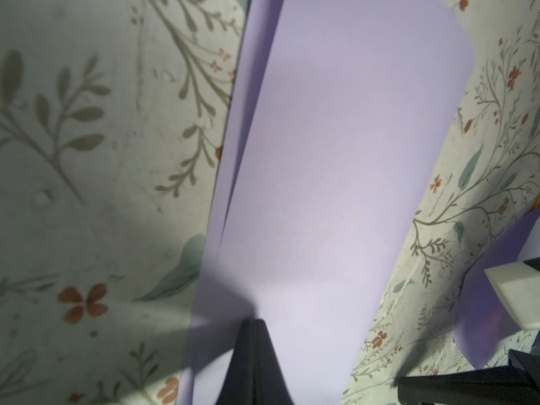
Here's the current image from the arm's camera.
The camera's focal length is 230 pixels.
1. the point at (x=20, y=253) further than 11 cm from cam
no
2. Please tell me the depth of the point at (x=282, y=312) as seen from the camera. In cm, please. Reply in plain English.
The point at (x=282, y=312) has a depth from the camera of 10 cm.
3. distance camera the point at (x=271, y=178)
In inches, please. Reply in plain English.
Along the camera's viewing axis, the point at (x=271, y=178) is 3 in out.
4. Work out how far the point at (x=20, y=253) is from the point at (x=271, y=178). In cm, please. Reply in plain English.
The distance of the point at (x=20, y=253) from the point at (x=271, y=178) is about 7 cm.
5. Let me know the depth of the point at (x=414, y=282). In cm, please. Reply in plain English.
Looking through the camera, the point at (x=414, y=282) is about 17 cm away.
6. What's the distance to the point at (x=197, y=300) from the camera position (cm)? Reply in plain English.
Measured from the camera, the point at (x=197, y=300) is 8 cm away.
